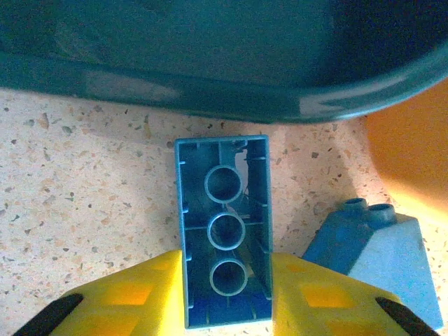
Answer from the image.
Operator: Self-check: in my camera frame, up or down to aim at the dark teal tray located at column 211, row 92? Tell me briefly.
Robot: I'd say up.
Operator: Give the horizontal offset in the image from the fingertips to the dark teal tray located at column 211, row 92. Give it in centimeters. Tell me briefly.
Robot: That's 0.3 cm to the left.
Operator: In this image, how far are the gripper's fingertips from the long blue brick located at column 224, row 224? Give it in centimeters. Tell me briefly.
Robot: approx 1.8 cm
Operator: Tell me the distance from the camera to the dark teal tray located at column 211, row 92. Give it in centimeters. Tell me briefly.
Robot: About 4.6 cm from the camera.
